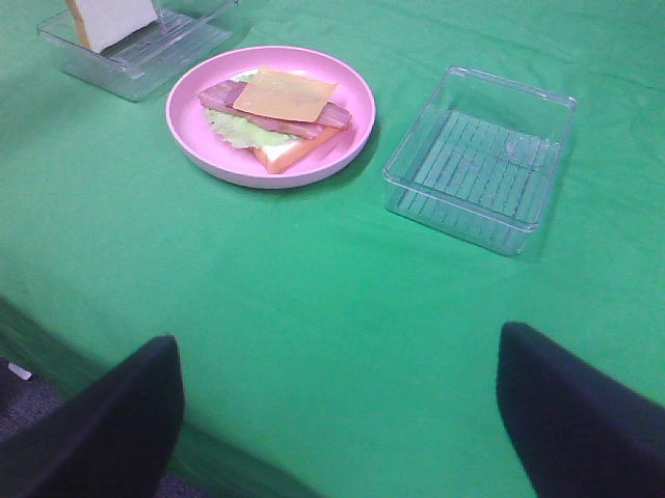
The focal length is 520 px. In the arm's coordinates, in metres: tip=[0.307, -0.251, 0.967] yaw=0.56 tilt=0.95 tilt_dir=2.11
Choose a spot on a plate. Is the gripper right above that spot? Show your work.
Plate: pixel (198, 136)
Where the gripper would land: (311, 497)
Error right in the picture ≈ -0.114 m
Error up in the picture ≈ 0.317 m
Picture right, in the arm's axes = (cos(yaw), sin(yaw)) = (cos(0.56), sin(0.56)) = (0.847, 0.531)
Picture up, in the arm's axes = (-sin(yaw), cos(yaw)) = (-0.531, 0.847)
Move = error right × picture right + error up × picture up = -0.114 × (0.847, 0.531) + 0.317 × (-0.531, 0.847) = (-0.265, 0.208) m
Goal = tip + move = (0.307, -0.251) + (-0.265, 0.208) = (0.042, -0.043) m
Distance to move = √((-0.265)² + 0.208²) = 0.337 m
Lined up (within 0.02 m)? 0.337 ≥ 0.02, so no
